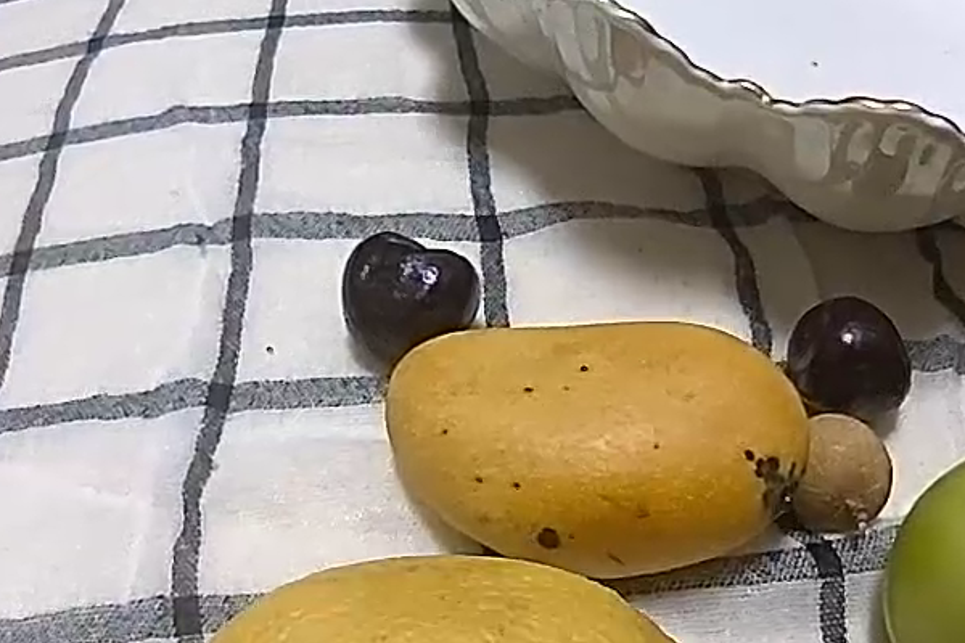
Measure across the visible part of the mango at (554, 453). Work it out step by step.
True span: about 7.4 cm
Edge pixels: (394, 460), (806, 442)
Span in the image = sqrt((806 - 394)^2 + (460 - 442)^2) = 412 px
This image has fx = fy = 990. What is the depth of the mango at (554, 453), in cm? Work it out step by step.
Depth = focal length * true span / span in the image = 990 * 7.4 / 412 = 17.8 cm
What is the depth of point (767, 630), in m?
0.18
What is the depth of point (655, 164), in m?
0.26
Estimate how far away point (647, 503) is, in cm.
16.2
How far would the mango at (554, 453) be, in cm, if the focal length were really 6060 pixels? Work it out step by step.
Depth = focal length * true span / span in the image = 6060 * 7.4 / 412 = 108.8 cm
